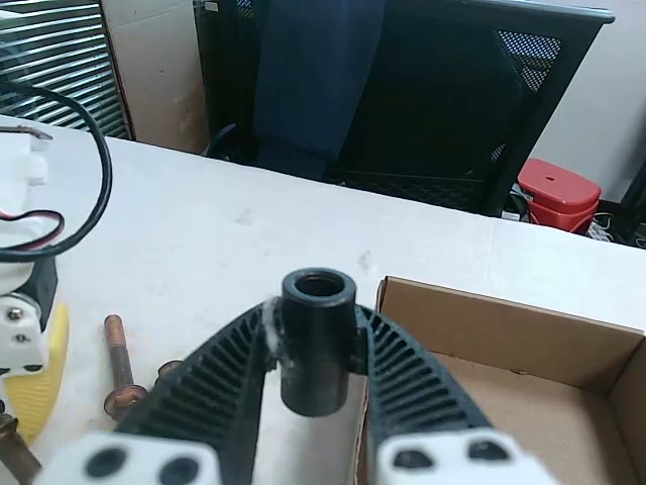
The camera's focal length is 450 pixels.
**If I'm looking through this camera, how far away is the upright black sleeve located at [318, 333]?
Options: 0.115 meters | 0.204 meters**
0.115 meters

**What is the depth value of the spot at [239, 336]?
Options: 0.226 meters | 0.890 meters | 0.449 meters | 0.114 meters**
0.114 meters

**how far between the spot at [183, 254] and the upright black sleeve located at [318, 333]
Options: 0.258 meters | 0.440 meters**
0.258 meters

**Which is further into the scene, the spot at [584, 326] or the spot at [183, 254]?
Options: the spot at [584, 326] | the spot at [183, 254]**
the spot at [183, 254]

